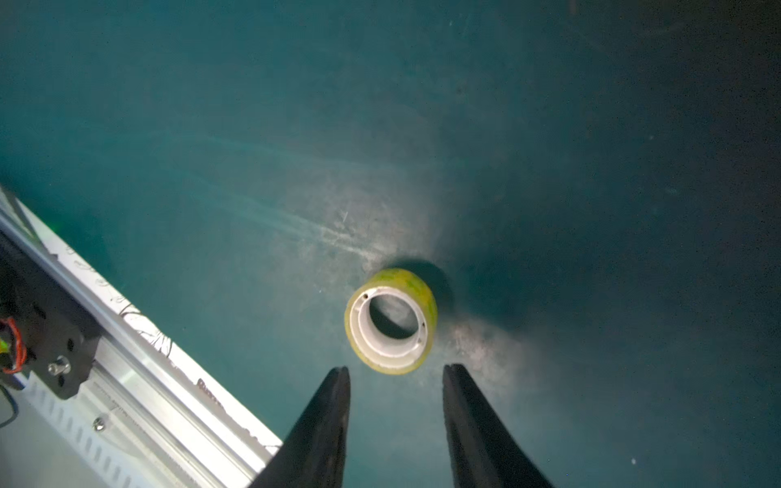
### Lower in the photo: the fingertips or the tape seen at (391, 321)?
The fingertips.

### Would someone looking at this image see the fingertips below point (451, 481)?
No.

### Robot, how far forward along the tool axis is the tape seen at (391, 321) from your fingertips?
4.2 centimeters.

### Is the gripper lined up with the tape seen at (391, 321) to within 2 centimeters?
Yes.

